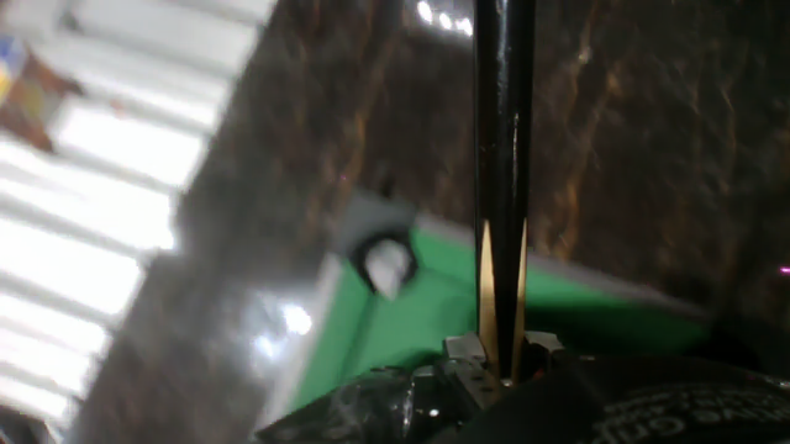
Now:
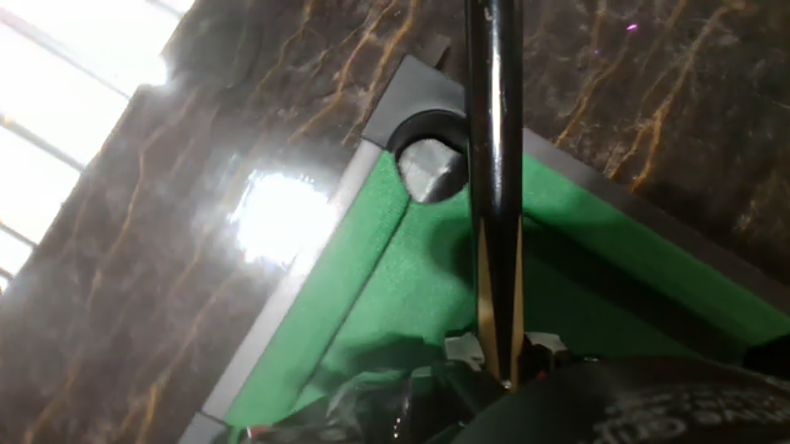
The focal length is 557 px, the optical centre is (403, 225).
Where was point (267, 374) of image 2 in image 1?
out of view
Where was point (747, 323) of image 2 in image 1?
[667, 341]
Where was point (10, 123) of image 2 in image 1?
[52, 307]
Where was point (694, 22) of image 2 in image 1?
[580, 109]
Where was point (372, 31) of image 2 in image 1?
[331, 176]
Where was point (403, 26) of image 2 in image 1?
[355, 166]
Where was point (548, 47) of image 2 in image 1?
[469, 154]
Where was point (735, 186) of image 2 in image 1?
[649, 229]
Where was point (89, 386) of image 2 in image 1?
out of view
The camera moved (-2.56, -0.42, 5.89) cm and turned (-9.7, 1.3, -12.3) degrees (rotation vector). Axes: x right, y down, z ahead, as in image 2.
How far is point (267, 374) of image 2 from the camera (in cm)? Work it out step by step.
In image 1: out of view, so can't triangulate
Depth by eye ≈ 21.4 cm
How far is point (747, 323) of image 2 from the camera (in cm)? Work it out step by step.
In image 1: (667, 341)
Lens distortion: small
With the camera's turn undone = (667, 341) rotated by (9.7, -1.3, 12.3) degrees = (625, 295)
Disparity in x = 625 - 747 = -122 px
Pixels from centre = 625 - 403 = 222 px
Depth = (focal length * move right - pixels from centre * move ahead) / disparity = (557 * (-2.56) - 222 * 5.89) / (-122) = (-1425.92 - 1307.58) / (-122) = -2733.5 / (-122) = 22.4 cm
